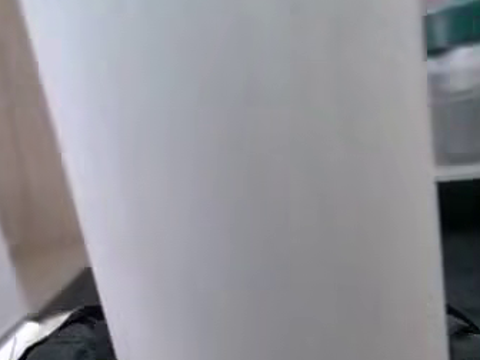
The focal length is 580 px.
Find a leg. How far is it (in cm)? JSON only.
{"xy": [242, 212], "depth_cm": 5.5}
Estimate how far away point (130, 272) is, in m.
0.061
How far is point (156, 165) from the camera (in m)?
0.057
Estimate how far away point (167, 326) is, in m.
0.060
